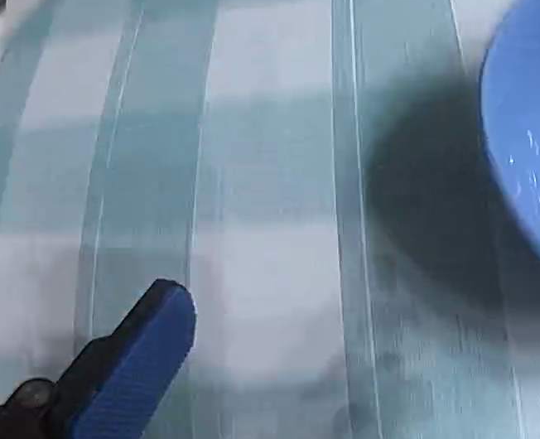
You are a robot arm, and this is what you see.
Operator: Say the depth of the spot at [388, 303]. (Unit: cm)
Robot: 22.5 centimeters
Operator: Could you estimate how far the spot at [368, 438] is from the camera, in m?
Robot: 0.208 meters
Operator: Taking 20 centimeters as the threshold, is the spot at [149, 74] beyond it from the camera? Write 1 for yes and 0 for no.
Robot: 1
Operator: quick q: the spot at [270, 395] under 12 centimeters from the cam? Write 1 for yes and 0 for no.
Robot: 0
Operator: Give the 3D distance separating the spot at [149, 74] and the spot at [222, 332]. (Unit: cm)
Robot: 16.6 centimeters
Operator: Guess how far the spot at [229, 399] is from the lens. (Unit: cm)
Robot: 23.1 centimeters
